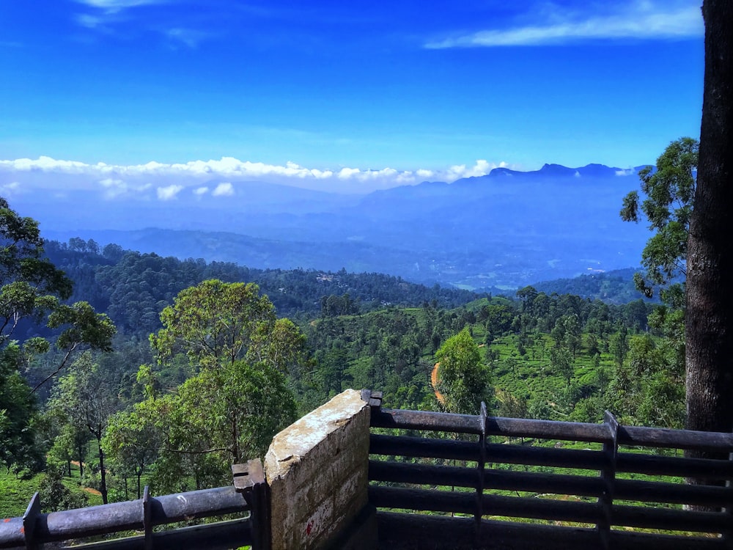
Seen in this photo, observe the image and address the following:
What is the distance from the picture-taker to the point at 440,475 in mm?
4098

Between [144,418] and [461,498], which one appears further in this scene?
[144,418]

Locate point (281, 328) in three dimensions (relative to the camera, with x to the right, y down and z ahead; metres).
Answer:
(-2.54, 1.59, 15.33)

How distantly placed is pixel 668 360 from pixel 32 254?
19054 mm

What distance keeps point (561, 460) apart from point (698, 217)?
272cm

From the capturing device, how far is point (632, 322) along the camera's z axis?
3044 inches

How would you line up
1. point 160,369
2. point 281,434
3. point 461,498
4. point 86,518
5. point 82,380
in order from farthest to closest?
point 160,369
point 82,380
point 461,498
point 281,434
point 86,518

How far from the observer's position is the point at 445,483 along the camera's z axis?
4.09 m

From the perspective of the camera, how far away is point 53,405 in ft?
70.0

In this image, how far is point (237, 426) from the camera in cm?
1250

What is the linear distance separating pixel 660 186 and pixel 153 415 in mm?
15002

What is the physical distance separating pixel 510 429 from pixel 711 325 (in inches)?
94.2

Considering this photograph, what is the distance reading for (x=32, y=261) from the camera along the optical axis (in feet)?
45.5

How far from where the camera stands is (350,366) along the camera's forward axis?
6016cm

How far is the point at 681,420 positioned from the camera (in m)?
14.6

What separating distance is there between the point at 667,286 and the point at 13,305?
1856cm

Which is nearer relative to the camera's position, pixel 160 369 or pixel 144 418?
pixel 144 418

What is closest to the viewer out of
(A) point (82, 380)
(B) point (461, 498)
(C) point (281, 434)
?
(C) point (281, 434)

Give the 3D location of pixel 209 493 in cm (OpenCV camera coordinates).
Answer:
(-93, 129, 302)

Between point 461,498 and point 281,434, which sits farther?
point 461,498

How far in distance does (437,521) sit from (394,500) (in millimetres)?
401

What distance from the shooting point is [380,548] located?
4188 mm

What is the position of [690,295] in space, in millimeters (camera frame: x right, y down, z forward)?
(3117, 194, 4922)
